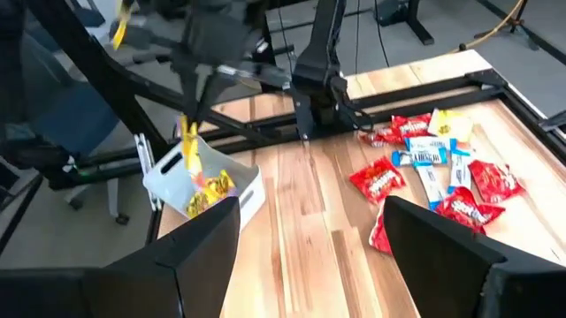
For alignment with the held packet at [188, 147], what lateral step should the arm take in m? 0.135 meters left.
How much more forward travel do the fingers need to be level with the held packet at [188, 147] in m? 0.243 meters.
